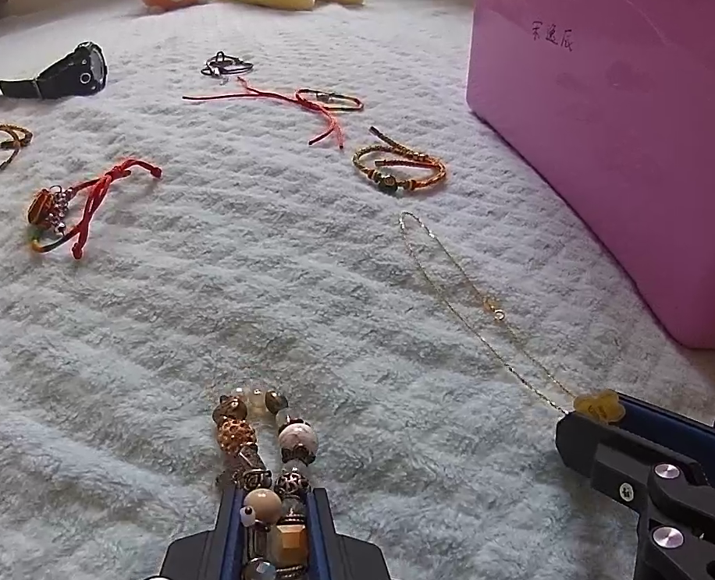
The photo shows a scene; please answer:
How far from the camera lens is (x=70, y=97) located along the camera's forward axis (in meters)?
0.348

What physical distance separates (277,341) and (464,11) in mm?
1073

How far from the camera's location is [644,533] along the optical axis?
0.078 meters

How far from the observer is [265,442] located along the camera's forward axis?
0.447 ft

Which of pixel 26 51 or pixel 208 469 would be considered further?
pixel 26 51

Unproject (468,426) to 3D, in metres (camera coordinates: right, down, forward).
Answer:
(0.038, 0.044, 0.152)

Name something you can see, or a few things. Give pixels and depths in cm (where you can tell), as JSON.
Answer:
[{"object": "black watch", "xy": [65, 75], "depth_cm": 34.3}, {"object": "large purple plastic bin", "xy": [689, 118]}, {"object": "pale blue bedspread", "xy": [119, 328], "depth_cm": 16.3}, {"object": "braided orange bracelet", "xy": [400, 168]}]

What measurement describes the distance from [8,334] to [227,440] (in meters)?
0.105

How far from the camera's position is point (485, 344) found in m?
0.181

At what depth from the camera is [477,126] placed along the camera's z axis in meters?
0.364

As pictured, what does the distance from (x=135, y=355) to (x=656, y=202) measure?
246mm

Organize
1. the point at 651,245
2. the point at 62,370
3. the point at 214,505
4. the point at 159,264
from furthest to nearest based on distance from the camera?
the point at 651,245
the point at 159,264
the point at 62,370
the point at 214,505

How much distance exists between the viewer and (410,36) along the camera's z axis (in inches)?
24.26

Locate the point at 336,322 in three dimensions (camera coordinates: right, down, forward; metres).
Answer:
(-0.008, 0.012, 0.179)

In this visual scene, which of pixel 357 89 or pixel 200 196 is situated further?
pixel 357 89

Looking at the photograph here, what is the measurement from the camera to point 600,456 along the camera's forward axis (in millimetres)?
118

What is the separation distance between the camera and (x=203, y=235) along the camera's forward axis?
20.5cm

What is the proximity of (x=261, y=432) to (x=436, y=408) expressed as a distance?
58mm
